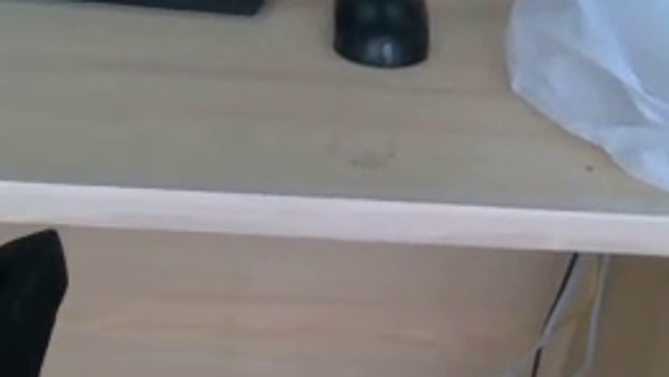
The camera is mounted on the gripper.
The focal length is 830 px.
**Question:** what's the real distance pixel [614, 136] to pixel [97, 159]
Use inches. A rough figure will do.
**Answer:** Roughly 9 inches in a straight line.

**Question:** How far off is pixel [41, 98] from whoever took this picture (inches)? A rough figure will do.
**Answer:** It's about 15 inches away.

**Question:** For this image, is pixel [309, 177] less than 5.4 inches away from the camera? (Y/N)
**Answer:** N

**Question:** If you measured from the camera, would pixel [283, 217] or pixel [82, 103] be closer?
**Answer:** Pixel [283, 217], it seems.

**Question:** What depth would a depth sensor at the camera report for pixel [217, 166] (inches)? A rough figure will do.
**Answer:** Estimated at 13 inches.

**Question:** How far into the scene is pixel [614, 136], counting from the camera (inches)? A rough figure will do.
**Answer:** 14 inches, roughly.

